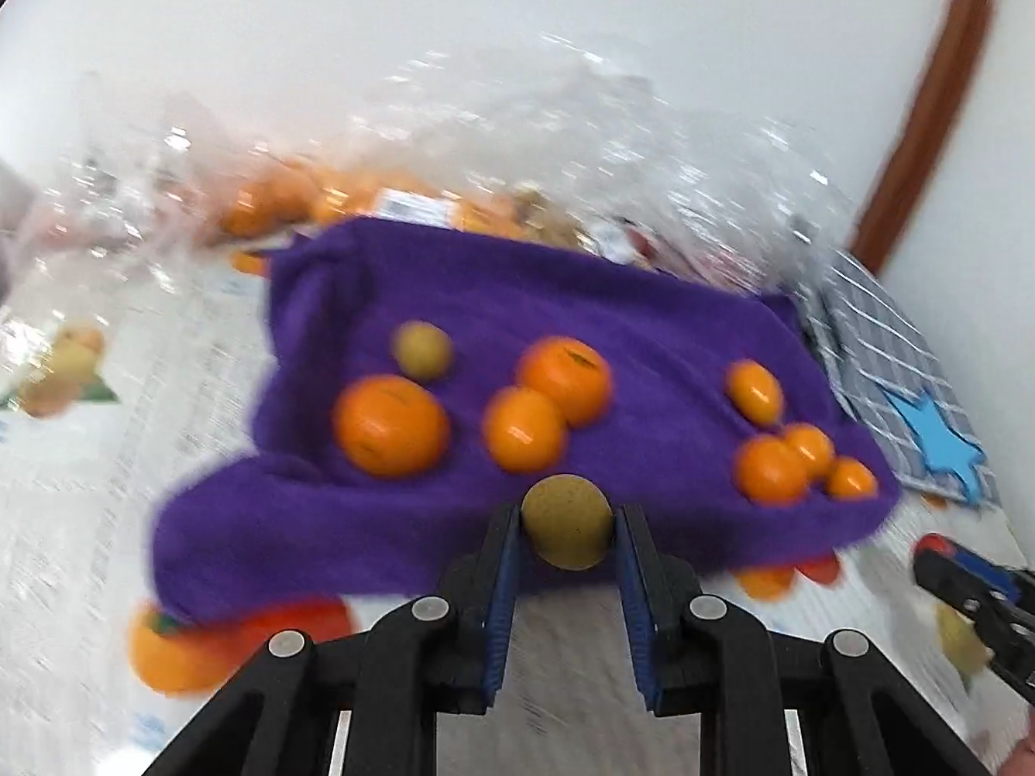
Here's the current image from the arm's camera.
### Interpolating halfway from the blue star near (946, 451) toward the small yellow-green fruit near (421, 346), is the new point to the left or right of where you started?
Left

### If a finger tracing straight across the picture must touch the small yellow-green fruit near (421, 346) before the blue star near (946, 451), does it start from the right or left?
Left

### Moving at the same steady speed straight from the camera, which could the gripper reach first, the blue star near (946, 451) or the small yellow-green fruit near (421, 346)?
The small yellow-green fruit

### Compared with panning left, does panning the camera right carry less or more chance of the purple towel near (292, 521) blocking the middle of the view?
Less

